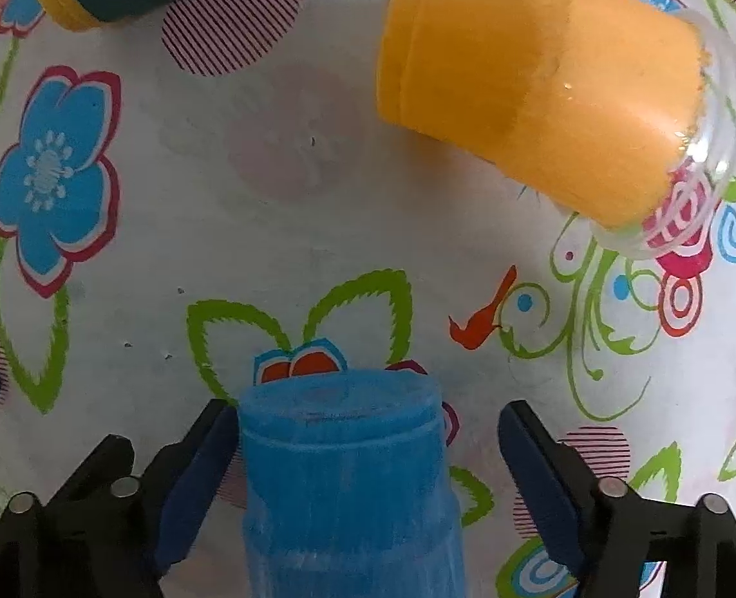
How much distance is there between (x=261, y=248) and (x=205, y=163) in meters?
0.035

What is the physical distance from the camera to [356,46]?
11.4 centimetres

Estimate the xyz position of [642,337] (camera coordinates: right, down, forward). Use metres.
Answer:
(0.109, 0.015, 0.129)

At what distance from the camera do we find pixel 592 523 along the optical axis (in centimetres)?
6.2

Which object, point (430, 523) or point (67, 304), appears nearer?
point (430, 523)

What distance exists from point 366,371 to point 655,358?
0.119m

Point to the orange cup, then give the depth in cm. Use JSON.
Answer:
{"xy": [537, 93], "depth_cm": 6.9}

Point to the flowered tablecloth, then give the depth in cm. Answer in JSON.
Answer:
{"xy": [306, 220], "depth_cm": 12.2}

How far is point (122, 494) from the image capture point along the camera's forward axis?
0.068m

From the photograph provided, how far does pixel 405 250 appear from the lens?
12.4 centimetres

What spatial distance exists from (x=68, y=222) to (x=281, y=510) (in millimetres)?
130

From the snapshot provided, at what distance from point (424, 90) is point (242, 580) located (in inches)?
7.84

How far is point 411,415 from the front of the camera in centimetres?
8.3

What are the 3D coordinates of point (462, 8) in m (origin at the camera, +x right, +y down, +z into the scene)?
(0.020, -0.061, 0.066)

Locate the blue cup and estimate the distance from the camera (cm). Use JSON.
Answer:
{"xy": [348, 511], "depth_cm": 7.5}

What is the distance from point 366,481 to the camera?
7.7 cm

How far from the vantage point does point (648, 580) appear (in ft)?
0.500

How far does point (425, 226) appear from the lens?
0.403ft

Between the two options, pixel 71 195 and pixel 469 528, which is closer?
pixel 71 195

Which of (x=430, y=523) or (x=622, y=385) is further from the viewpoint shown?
(x=622, y=385)
